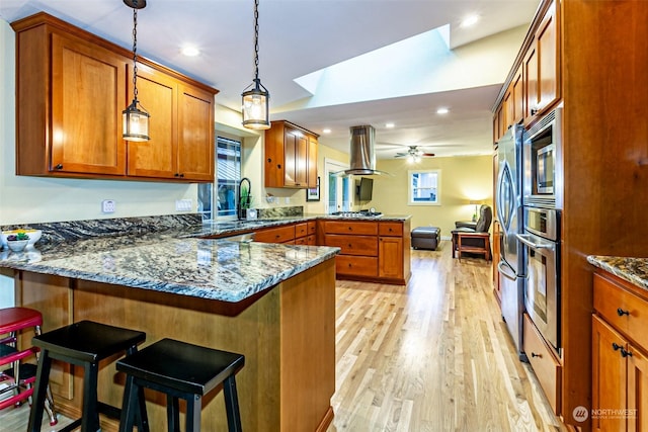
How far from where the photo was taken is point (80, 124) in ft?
6.82

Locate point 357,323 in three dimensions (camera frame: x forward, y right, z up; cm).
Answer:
(306, 33, -103)

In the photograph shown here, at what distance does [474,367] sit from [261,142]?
3.77 m

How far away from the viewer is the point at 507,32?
9.68ft

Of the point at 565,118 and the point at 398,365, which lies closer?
the point at 565,118

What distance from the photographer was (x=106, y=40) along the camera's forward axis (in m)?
2.20

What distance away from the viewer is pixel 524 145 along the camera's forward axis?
7.35 feet

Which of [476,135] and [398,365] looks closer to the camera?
[398,365]

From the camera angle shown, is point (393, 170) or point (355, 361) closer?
point (355, 361)

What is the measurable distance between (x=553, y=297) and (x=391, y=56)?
2.90 metres

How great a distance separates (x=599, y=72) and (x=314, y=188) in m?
4.58

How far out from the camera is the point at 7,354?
5.19 feet

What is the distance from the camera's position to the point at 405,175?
31.2 ft

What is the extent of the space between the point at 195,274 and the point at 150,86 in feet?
6.74

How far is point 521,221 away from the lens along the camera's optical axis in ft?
7.63

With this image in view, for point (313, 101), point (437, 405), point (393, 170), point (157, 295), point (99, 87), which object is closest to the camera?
point (157, 295)

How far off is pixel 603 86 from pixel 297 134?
13.2ft

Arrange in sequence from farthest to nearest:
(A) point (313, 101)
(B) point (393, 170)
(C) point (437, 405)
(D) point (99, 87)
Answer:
(B) point (393, 170), (A) point (313, 101), (D) point (99, 87), (C) point (437, 405)

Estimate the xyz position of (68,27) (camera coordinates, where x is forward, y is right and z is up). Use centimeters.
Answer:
(199, -160, 118)

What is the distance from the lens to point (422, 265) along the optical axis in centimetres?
573

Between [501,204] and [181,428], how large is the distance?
270 centimetres

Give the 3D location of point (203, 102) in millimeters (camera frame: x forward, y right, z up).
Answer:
(3043, -1153, 1081)

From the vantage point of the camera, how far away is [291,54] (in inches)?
106
